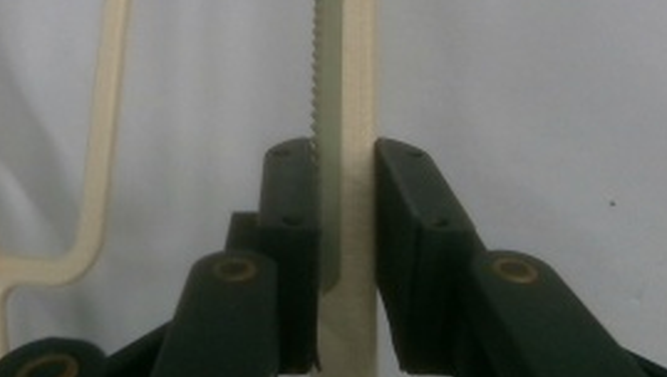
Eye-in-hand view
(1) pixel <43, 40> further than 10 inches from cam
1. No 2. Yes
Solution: 1
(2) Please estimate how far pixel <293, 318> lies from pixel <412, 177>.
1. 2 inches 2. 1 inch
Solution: 2
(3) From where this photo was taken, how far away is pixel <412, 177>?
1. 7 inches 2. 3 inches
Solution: 2
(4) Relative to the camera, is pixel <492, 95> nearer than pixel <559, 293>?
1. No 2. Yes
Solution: 1
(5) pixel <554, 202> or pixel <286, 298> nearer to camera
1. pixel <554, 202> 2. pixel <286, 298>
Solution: 2
